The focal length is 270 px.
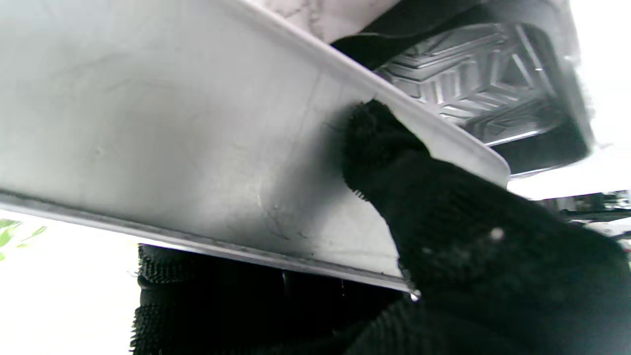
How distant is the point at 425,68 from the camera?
254 millimetres

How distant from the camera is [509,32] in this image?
0.704ft

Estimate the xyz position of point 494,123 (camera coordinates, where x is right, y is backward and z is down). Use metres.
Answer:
(0.236, -0.340, -0.073)

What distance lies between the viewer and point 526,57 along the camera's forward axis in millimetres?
241

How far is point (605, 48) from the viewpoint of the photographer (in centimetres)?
22.6

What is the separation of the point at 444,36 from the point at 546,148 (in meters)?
0.24

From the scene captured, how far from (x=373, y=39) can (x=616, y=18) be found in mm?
203

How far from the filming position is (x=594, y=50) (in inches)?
8.93

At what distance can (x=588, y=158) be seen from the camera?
315 millimetres

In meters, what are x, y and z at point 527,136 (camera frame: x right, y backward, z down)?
(0.290, -0.355, -0.058)

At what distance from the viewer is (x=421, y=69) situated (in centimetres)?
25.5

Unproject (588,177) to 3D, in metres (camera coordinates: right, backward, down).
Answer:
(0.593, -0.562, -0.006)

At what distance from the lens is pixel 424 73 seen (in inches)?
10.22

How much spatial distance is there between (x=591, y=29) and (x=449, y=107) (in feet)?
0.41

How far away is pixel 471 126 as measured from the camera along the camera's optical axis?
13.80 inches
